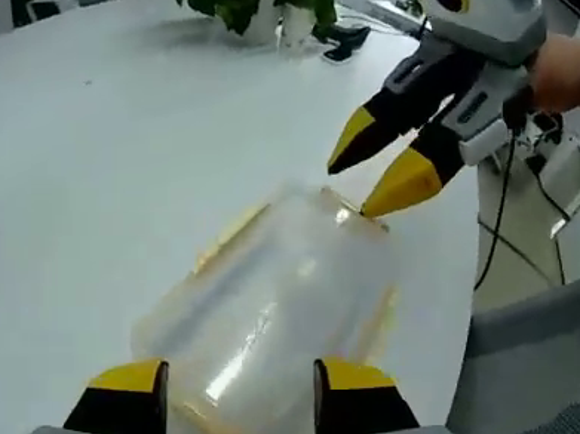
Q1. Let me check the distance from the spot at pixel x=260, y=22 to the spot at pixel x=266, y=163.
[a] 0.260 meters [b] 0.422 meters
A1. b

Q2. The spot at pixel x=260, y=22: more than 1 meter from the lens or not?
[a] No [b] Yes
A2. a

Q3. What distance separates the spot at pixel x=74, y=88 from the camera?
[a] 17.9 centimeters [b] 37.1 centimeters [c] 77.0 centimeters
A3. b

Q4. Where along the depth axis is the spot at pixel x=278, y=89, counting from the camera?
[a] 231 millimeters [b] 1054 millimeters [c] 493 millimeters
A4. c

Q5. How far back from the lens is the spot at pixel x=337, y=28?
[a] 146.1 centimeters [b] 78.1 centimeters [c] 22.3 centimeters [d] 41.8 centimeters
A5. b

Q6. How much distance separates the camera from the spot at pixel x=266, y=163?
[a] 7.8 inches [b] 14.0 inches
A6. b

